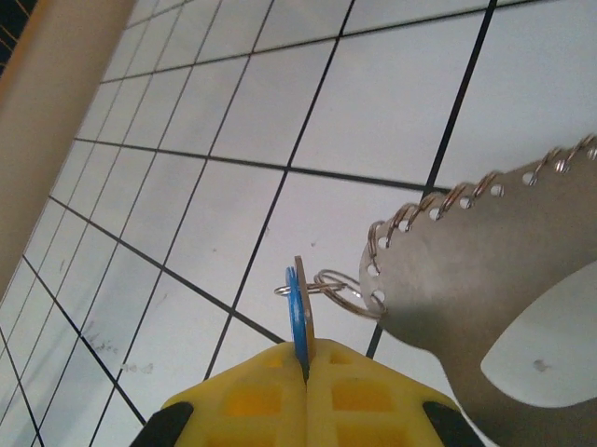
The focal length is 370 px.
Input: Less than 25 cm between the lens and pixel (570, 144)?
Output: yep
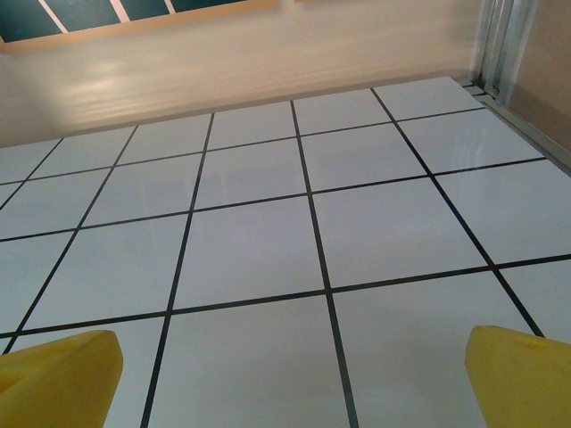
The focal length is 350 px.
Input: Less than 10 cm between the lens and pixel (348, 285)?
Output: nope
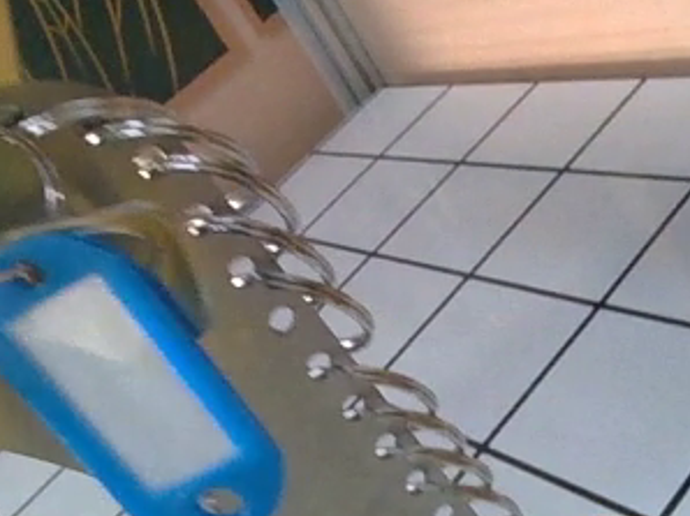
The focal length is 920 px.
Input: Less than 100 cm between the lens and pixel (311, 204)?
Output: yep
